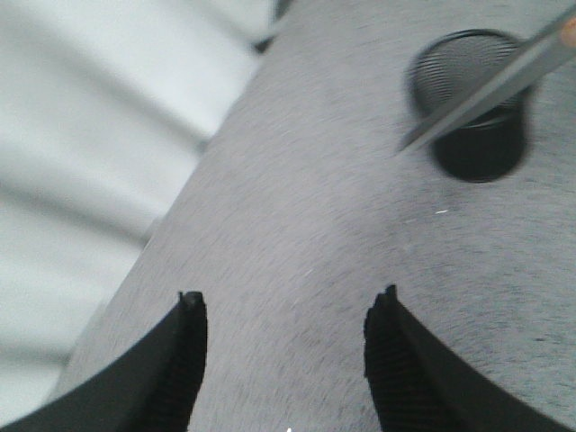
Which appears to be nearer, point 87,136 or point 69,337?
point 87,136

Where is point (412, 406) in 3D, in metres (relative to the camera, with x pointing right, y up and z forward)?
(0.023, -0.038, 0.082)

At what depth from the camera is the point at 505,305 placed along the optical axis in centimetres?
34.3

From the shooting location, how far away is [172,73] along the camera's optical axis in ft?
1.521

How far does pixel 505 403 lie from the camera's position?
0.070 m

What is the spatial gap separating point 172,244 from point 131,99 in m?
0.161

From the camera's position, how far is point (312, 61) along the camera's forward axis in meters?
0.525

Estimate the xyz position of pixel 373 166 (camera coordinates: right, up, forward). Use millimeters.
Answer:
(84, 31, 436)

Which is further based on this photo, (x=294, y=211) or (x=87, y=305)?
(x=87, y=305)

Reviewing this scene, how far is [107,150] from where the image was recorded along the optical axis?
428 mm

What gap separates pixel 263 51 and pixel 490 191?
0.339m

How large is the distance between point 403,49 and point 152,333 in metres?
0.459

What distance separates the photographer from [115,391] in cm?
6.9

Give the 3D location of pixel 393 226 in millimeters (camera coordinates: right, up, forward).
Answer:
(95, -26, 403)

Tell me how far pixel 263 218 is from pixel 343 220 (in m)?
0.088

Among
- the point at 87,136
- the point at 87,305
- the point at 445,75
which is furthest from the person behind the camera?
the point at 87,305

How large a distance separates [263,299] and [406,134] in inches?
8.35

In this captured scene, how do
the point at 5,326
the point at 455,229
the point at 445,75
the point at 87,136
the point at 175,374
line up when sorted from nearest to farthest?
1. the point at 175,374
2. the point at 445,75
3. the point at 455,229
4. the point at 87,136
5. the point at 5,326

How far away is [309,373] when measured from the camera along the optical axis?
1.248 feet

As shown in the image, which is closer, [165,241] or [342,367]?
[342,367]

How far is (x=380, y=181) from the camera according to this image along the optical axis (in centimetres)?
42.7

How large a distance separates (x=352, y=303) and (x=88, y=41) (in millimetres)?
329

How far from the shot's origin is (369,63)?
491 mm
